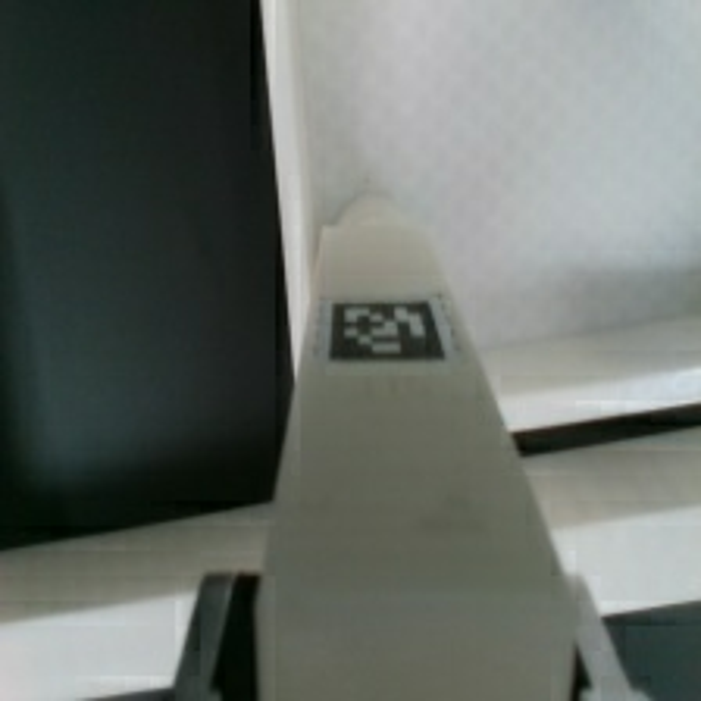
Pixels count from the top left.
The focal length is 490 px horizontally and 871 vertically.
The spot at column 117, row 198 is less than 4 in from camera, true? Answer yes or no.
No.

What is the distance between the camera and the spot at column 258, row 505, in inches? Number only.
7.5

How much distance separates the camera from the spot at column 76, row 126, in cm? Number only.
16.6

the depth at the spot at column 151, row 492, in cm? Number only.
18.9

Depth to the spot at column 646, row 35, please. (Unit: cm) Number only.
15.8

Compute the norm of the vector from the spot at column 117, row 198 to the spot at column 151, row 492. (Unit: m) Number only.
0.063

